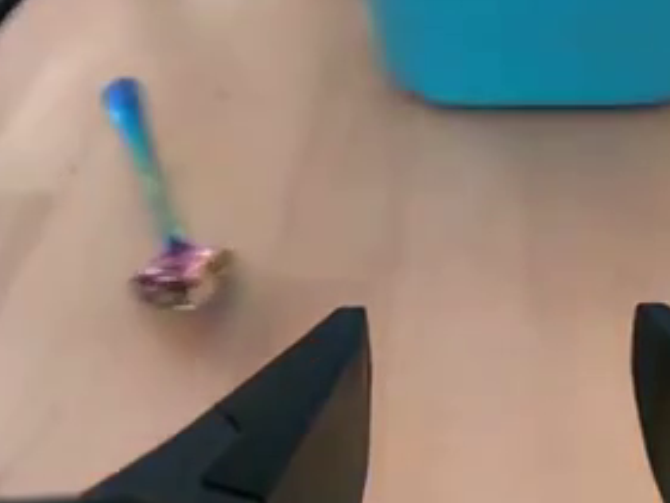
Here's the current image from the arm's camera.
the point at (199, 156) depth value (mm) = 344
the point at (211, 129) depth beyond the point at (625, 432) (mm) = 131
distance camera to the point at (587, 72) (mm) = 311
